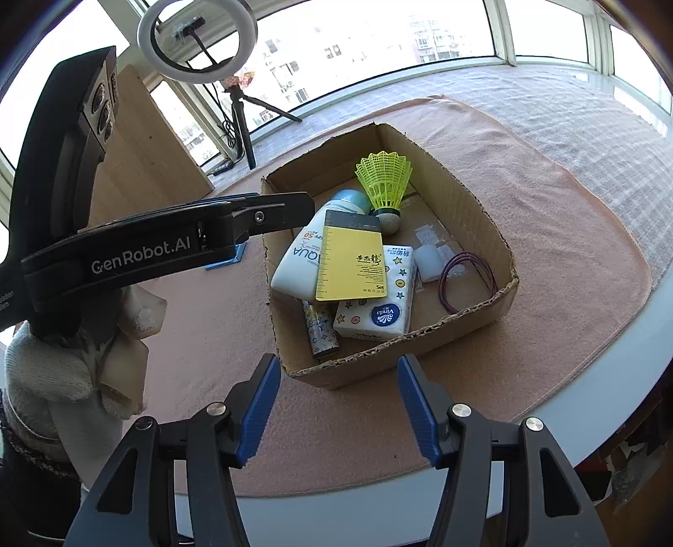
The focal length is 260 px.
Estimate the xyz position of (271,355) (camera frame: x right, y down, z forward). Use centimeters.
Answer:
(-3.0, 2.9, 11.1)

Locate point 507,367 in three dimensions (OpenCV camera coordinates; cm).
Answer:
(12.9, 5.8, 16.2)

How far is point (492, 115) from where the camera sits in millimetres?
316

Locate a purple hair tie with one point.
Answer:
(465, 274)

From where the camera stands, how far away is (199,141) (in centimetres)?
55.0

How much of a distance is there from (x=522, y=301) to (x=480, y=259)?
0.054 meters

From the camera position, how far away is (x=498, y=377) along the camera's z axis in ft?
0.528

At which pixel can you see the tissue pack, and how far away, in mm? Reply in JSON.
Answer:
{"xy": [378, 303], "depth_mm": 188}

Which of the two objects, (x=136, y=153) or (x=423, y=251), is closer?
(x=423, y=251)

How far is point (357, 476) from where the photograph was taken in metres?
0.163

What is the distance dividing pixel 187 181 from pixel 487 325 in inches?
24.60

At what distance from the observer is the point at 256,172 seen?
45.9 centimetres

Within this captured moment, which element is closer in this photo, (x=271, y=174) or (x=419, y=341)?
(x=419, y=341)

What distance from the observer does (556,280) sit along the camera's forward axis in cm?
17.2

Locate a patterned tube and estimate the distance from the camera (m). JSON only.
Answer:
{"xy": [321, 330], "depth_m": 0.214}

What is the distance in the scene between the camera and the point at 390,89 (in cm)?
49.1

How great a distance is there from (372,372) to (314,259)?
3.72 inches

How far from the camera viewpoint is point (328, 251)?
0.658 feet

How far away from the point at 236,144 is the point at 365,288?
22.61 inches

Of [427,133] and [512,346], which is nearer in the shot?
[512,346]
